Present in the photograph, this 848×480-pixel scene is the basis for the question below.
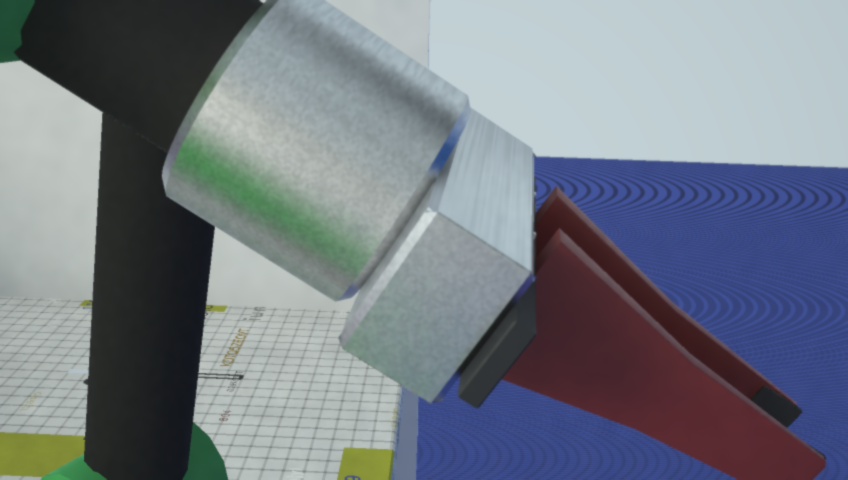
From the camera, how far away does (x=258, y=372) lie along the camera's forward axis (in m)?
0.870

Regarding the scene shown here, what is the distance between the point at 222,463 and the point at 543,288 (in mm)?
278

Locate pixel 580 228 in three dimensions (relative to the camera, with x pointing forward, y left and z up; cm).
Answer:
(27.0, -4.5, 0.3)

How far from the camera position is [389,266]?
211mm

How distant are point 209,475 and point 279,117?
284mm

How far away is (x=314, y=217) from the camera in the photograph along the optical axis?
0.228 metres

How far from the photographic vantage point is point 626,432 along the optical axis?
216.7cm

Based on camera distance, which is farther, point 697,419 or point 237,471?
point 237,471

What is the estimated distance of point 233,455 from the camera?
736mm

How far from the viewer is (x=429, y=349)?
0.215 meters

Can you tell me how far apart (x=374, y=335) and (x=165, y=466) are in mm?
249

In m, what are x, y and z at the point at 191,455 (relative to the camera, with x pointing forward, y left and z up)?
(0.452, 0.113, -0.105)

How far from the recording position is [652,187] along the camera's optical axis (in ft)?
13.737

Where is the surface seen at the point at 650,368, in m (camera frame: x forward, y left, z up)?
(0.246, -0.060, -0.034)

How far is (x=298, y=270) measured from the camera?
244 millimetres

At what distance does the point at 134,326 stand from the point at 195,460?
3.87 inches

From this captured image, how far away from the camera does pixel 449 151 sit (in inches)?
9.14

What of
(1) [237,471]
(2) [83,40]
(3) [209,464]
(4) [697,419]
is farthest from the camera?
(1) [237,471]

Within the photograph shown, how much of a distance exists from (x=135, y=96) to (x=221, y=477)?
27.8 cm

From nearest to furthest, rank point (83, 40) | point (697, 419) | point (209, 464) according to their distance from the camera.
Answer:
1. point (83, 40)
2. point (697, 419)
3. point (209, 464)

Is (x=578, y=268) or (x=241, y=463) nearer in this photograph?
(x=578, y=268)

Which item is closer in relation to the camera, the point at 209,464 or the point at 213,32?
the point at 213,32

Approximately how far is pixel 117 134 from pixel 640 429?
0.222 metres
